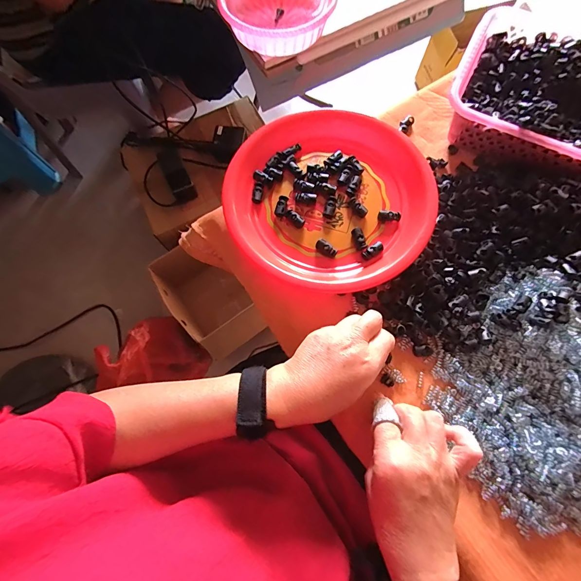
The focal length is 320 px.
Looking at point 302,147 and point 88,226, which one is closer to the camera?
point 302,147

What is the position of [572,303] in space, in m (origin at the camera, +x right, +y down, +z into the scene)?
(0.302, 0.014, 0.348)

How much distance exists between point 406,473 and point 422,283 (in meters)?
0.205

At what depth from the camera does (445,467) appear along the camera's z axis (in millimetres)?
280

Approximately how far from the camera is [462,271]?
388mm

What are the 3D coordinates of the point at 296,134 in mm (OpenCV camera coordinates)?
(8, -213, 443)

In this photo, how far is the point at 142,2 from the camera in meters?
0.848

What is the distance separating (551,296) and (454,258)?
10.5 cm

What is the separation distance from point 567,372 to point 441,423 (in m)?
0.159

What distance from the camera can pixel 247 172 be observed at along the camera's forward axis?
1.400ft

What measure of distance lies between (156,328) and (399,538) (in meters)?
0.694

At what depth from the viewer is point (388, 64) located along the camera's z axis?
1077 millimetres

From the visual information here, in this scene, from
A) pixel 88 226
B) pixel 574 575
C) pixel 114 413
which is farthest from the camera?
pixel 88 226

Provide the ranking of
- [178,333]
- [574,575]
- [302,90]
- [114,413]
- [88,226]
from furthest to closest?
[88,226], [178,333], [302,90], [574,575], [114,413]

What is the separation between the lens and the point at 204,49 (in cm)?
112.8

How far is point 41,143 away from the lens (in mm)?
1004

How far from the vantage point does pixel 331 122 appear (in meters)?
0.438

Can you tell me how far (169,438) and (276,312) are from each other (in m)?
0.174

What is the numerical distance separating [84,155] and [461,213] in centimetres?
123.4

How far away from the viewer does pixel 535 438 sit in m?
0.335

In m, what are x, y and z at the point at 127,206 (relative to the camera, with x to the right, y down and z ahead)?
(-0.517, -0.267, 1.032)

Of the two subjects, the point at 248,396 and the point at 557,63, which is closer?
the point at 248,396
